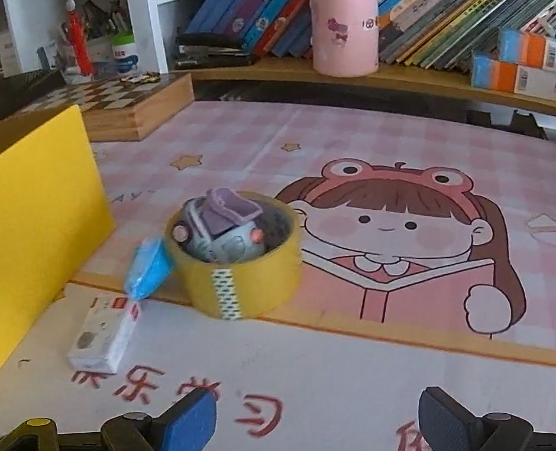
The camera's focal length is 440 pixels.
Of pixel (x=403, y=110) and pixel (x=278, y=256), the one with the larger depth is pixel (x=403, y=110).
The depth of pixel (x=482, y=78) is 49 centimeters.
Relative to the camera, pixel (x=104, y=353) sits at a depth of 23 centimeters.
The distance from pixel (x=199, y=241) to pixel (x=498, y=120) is 61 centimeters.
